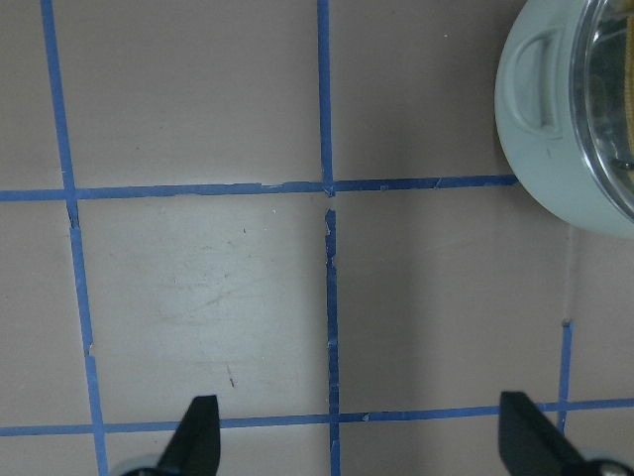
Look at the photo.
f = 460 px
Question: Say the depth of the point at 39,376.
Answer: 0.458 metres

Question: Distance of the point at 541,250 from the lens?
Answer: 0.452 metres

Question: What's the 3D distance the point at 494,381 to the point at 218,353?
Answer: 0.284 metres

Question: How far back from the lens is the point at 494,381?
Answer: 0.475 metres

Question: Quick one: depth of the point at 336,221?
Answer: 0.441 metres

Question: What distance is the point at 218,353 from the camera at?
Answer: 0.460 metres

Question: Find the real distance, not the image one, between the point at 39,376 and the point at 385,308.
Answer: 0.353 metres

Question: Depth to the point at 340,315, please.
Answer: 0.457 metres

